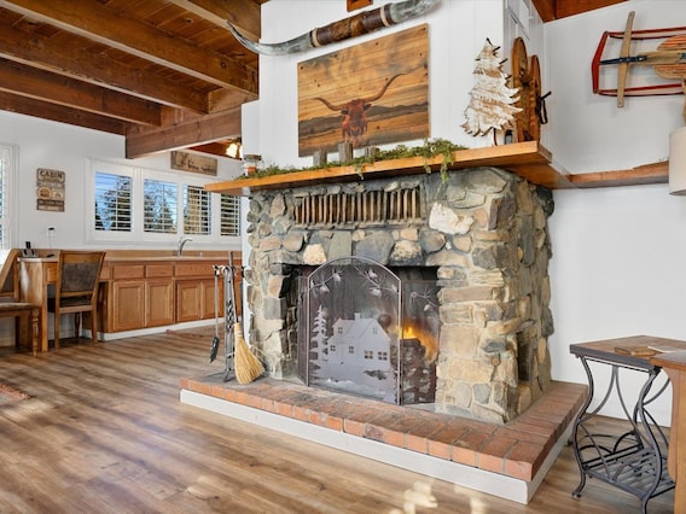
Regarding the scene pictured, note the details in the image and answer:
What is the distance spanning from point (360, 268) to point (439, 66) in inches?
45.9

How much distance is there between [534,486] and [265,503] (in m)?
1.08

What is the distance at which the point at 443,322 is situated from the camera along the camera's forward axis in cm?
236

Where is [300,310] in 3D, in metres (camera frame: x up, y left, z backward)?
(-0.35, 0.28, -3.00)

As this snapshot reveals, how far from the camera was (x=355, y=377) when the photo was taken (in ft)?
8.88

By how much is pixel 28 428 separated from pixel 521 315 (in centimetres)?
275

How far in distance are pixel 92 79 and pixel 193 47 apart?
967 mm

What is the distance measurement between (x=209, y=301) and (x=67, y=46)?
3325 mm

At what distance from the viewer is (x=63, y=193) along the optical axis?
543 cm

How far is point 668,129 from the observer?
254 cm

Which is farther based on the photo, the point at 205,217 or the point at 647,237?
the point at 205,217

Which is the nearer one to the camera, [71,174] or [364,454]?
[364,454]

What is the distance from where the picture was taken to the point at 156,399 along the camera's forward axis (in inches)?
121

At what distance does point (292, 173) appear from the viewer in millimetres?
2656

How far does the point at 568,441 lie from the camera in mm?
2336

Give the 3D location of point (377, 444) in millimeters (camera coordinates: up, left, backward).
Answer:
(-893, -165, -2187)

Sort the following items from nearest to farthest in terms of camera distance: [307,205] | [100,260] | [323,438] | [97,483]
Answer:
1. [97,483]
2. [323,438]
3. [307,205]
4. [100,260]

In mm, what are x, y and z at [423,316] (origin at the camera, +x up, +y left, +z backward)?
(-327, -440, -2508)

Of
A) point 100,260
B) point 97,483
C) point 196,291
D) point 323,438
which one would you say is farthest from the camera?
point 196,291

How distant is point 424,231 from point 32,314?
4129 mm

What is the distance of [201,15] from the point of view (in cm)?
299

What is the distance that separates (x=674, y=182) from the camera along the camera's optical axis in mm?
2033

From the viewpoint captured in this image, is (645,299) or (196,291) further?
(196,291)
